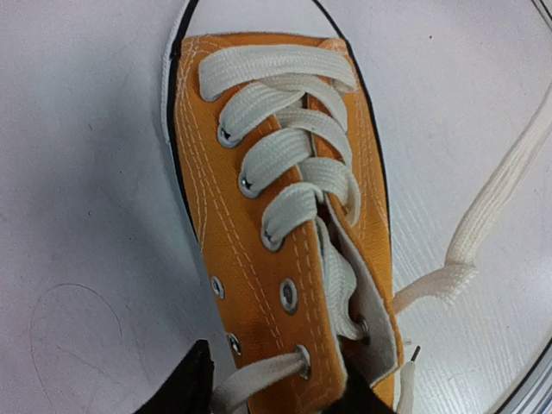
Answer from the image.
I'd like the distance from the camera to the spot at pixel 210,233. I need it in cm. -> 9.1 centimetres.
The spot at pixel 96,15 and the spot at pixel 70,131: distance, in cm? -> 7.3 centimetres.
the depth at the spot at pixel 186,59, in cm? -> 9.1 centimetres.
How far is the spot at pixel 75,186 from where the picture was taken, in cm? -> 12.1 centimetres.
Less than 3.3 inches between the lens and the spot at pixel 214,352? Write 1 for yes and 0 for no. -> 0
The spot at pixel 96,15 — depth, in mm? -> 126 millimetres.
